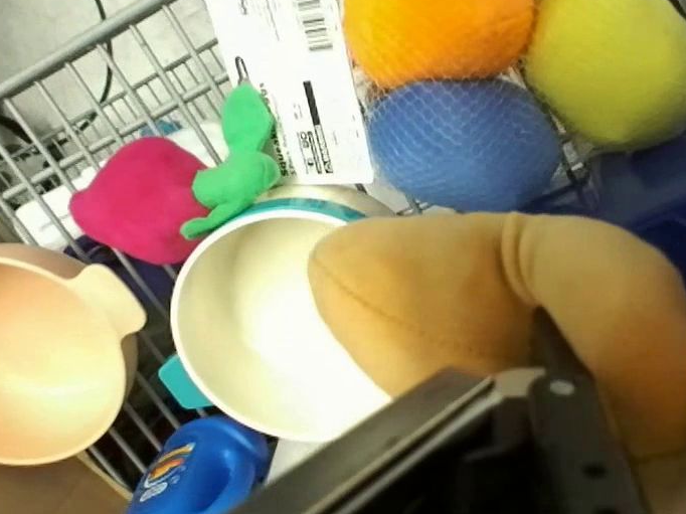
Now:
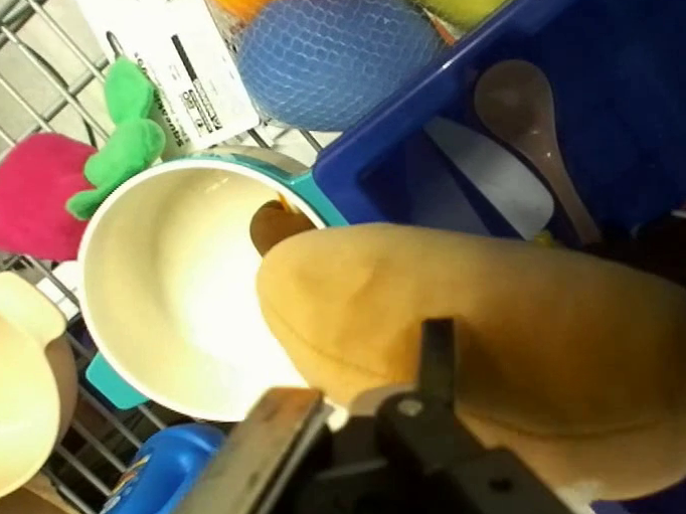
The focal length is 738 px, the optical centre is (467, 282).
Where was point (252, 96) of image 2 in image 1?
[376, 160]
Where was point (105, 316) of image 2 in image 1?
[190, 331]
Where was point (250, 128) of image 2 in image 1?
[361, 183]
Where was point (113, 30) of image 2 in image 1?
[243, 57]
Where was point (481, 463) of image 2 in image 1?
on the gripper
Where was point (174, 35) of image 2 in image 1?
[307, 81]
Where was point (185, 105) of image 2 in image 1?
[300, 142]
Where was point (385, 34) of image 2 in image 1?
[518, 141]
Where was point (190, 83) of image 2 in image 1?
[311, 126]
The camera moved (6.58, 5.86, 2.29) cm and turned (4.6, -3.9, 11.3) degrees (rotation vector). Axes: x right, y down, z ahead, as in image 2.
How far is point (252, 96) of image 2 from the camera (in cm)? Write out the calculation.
Same point in image 1: (376, 160)
Lens distortion: small
Without the rotation = (376, 160) rotated by (-4.6, 3.9, -11.3) degrees = (411, 235)
Parallax in x = 411 - 252 = 159 px
Pixels from centre = 411 - 467 = -56 px
Depth = (focal length * move right - pixels from centre * move ahead) / parallax = (738 * 6.58 - (-56) * 2.29) / 159 = (4856.04 - (-128.24)) / 159 = 4984.28 / 159 = 31.3 cm
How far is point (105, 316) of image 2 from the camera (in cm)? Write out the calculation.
Same point in image 1: (190, 331)
Lens distortion: small
Without the rotation = (190, 331) rotated by (-4.6, 3.9, -11.3) degrees = (263, 437)
Parallax in x = 263 - 105 = 158 px
Pixels from centre = 263 - 467 = -204 px
Depth = (focal length * move right - pixels from centre * move ahead) / parallax = (738 * 6.58 - (-204) * 2.29) / 158 = (4856.04 - (-467.16)) / 158 = 5323.2 / 158 = 33.7 cm
